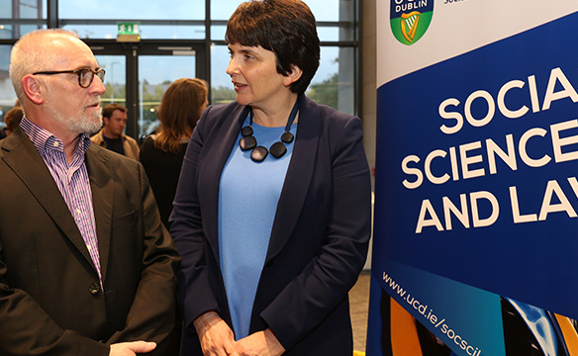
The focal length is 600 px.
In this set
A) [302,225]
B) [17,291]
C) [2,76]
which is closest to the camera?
[17,291]

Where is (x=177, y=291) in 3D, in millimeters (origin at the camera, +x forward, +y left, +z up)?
(1703, 318, -323)

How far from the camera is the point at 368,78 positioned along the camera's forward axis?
7.38 meters

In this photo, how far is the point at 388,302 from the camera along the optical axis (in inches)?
78.6

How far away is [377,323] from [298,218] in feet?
2.14

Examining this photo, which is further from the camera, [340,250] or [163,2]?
[163,2]

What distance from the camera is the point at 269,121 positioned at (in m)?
1.74

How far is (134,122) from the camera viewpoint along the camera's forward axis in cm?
733

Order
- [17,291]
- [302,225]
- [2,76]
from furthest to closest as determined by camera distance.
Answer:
[2,76], [302,225], [17,291]

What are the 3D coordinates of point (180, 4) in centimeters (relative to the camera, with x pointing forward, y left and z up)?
(733, 134, 215)

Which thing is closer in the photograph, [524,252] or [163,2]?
[524,252]

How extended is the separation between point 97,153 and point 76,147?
7 centimetres

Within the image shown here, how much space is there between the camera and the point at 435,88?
1819mm

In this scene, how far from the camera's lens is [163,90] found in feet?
23.8

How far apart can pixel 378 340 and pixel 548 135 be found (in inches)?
34.3

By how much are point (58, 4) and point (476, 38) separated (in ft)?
21.7

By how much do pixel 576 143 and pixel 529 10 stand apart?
0.40m

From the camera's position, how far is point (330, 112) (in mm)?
1744

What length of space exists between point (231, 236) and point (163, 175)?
129 centimetres

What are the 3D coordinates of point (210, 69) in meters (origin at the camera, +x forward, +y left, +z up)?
(7.31, 0.97, 1.33)

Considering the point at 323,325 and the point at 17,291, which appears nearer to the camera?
the point at 17,291

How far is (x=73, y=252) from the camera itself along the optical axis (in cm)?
144

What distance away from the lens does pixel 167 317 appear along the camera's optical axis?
1583mm
